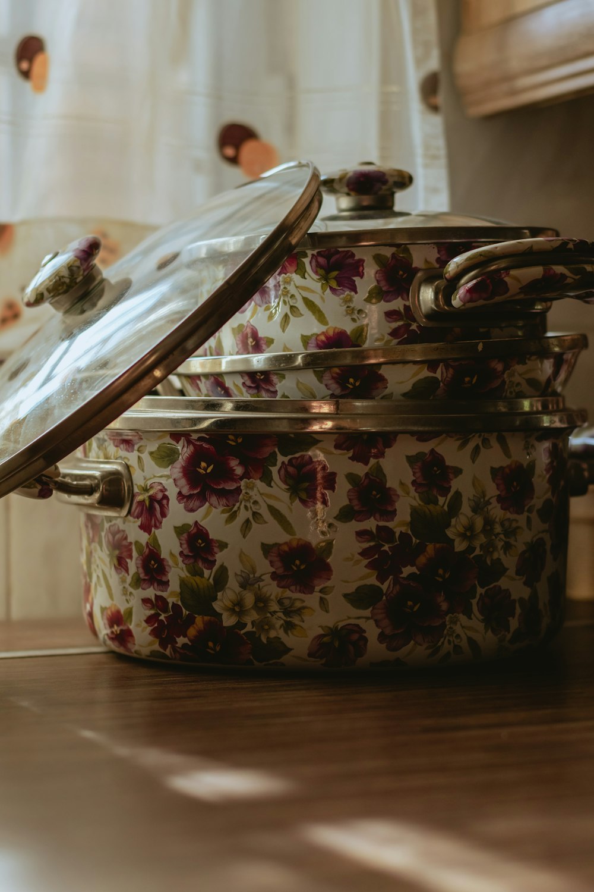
Question: Whats the length of the lid knob located at (366, 187)
Report lengths in m.
Answer: Judging from the image, the lid knob located at (366, 187) is about 0.048 m long.

Question: Estimate the actual length of the metal rim of pot located at (346, 414). Report lengths in m.
Answer: End to end, the metal rim of pot located at (346, 414) spans about 0.230 m.

Question: What's the straight distance from the lid knob located at (366, 187) over to the large floral cooking pot located at (328, 535), in m?
Answer: A straight line from the lid knob located at (366, 187) to the large floral cooking pot located at (328, 535) would be 0.202 m long.

Question: distance from camera to the lid knob located at (366, 187), in m?
Answer: The picture puts the lid knob located at (366, 187) at a depth of 0.877 m.

Question: From the pot's metal handle located at (87, 485), how far is the metal rim of pot located at (346, 414), in m?
Answer: A string stretched from the pot's metal handle located at (87, 485) to the metal rim of pot located at (346, 414) would measure 0.145 m.

